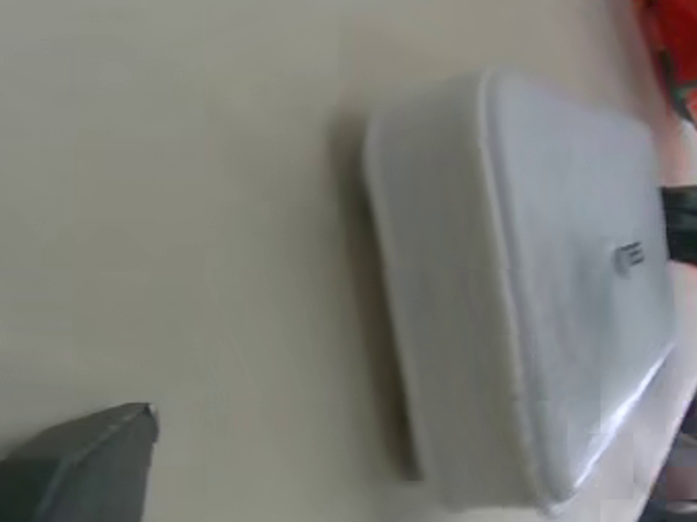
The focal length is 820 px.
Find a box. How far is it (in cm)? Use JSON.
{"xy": [523, 284], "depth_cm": 14.0}
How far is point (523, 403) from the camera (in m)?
0.14
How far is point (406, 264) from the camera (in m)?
0.14
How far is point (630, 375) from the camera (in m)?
0.21
